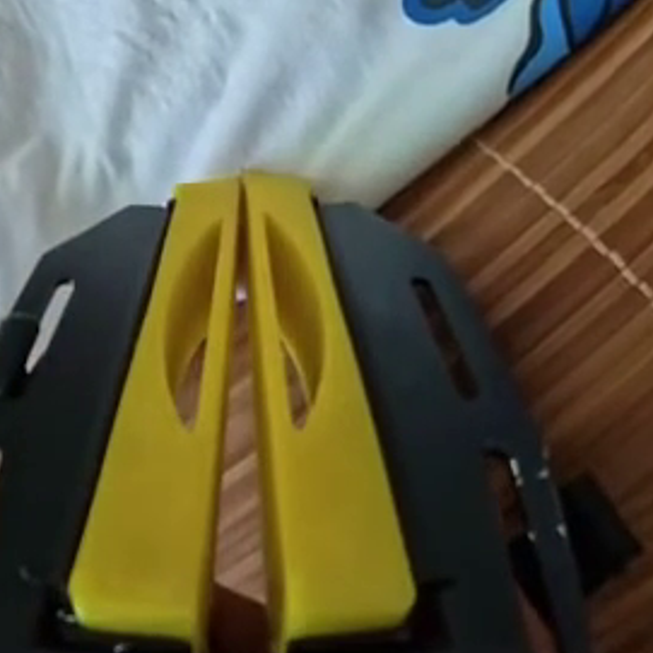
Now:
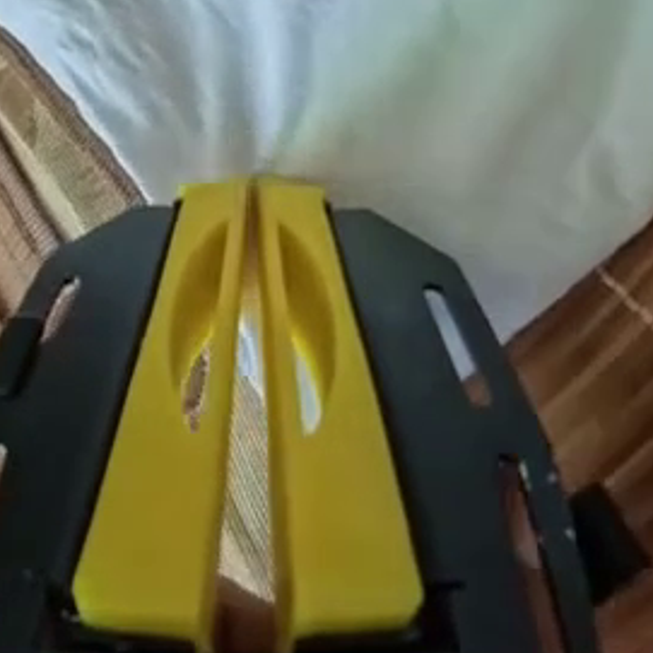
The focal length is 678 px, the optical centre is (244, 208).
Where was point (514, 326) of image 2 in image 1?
hidden
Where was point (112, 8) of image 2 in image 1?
out of view
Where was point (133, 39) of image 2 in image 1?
out of view
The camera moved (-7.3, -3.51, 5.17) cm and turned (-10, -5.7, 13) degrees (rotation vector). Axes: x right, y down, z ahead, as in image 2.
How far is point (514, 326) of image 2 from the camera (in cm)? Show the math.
Same point in image 1: hidden, so can't triangulate
Depth ≈ 20.9 cm
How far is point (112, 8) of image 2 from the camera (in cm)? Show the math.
Same point in image 1: out of view, so can't triangulate
Depth ≈ 31.3 cm
